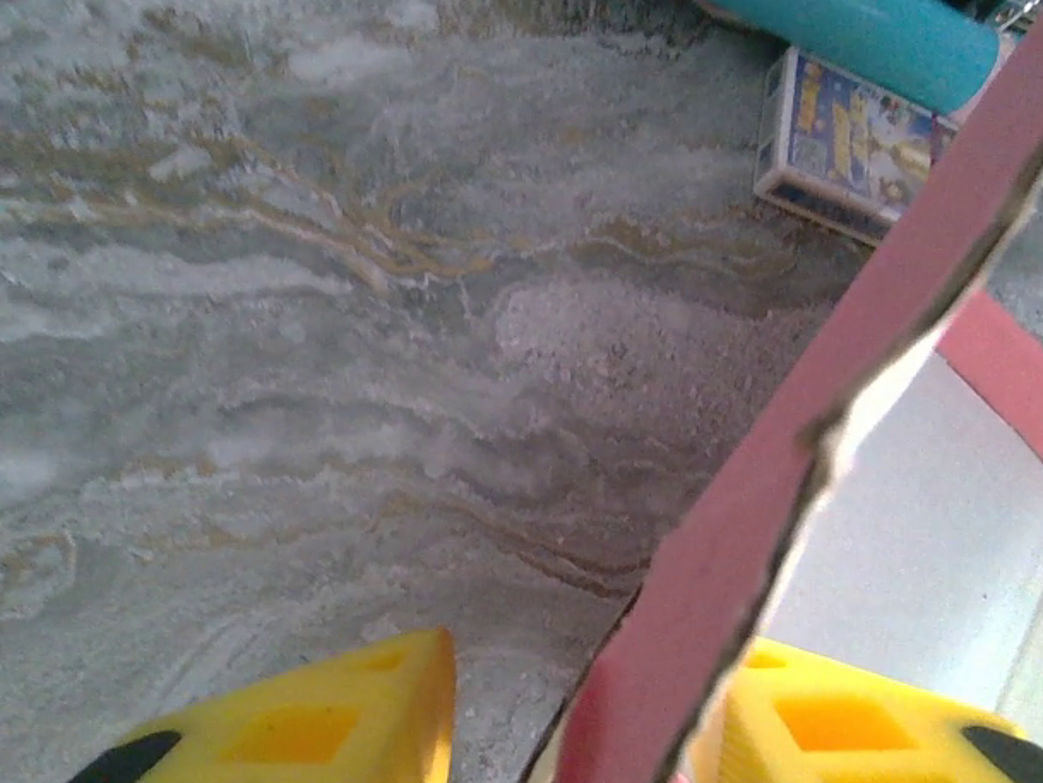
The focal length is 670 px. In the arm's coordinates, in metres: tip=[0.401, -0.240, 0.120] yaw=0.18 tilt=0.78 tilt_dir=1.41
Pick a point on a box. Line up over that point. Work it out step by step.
Box: pixel (846, 153)
Where the gripper would land: (452, 635)
Error right in the picture ≈ 0.139 m
Error up in the picture ≈ 0.171 m
Picture right, in the arm's axes = (cos(yaw), sin(yaw)) = (cos(0.18), sin(0.18)) = (0.984, 0.179)
Picture up, in the arm's axes = (-sin(yaw), cos(yaw)) = (-0.179, 0.984)
Move = error right * picture right + error up * picture up = 0.139 * (0.984, 0.179) + 0.171 * (-0.179, 0.984) = (0.106, 0.193) m
Target = tip + move = (0.401, -0.240) + (0.106, 0.193) = (0.507, -0.047) m
Length of the move = sqrt(0.106^2 + 0.193^2) = 0.220 m
Already lined up (within 0.02 m)? 0.220 >= 0.02, so no
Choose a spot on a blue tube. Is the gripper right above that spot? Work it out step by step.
Blue tube: pixel (918, 50)
Where the gripper would land: (452, 635)
Error right in the picture ≈ 0.162 m
Error up in the picture ≈ 0.210 m
Picture right, in the arm's axes = (cos(yaw), sin(yaw)) = (cos(0.18), sin(0.18)) = (0.984, 0.179)
Picture up, in the arm's axes = (-sin(yaw), cos(yaw)) = (-0.179, 0.984)
Move = error right * picture right + error up * picture up = 0.162 * (0.984, 0.179) + 0.210 * (-0.179, 0.984) = (0.122, 0.236) m
Target = tip + move = (0.401, -0.240) + (0.122, 0.236) = (0.523, -0.004) m
Length of the move = sqrt(0.122^2 + 0.236^2) = 0.266 m
Lined up (within 0.02 m)? 0.266 >= 0.02, so no
